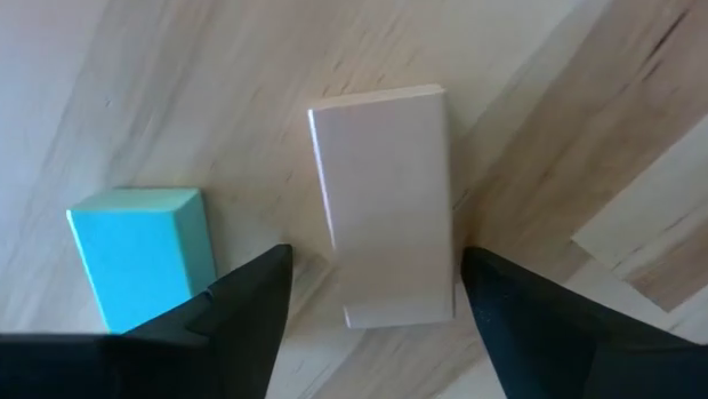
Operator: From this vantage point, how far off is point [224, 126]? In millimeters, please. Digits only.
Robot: 98
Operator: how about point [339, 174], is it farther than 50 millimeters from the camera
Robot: yes
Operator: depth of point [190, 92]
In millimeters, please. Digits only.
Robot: 95
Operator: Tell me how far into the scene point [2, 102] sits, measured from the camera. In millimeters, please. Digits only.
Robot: 98
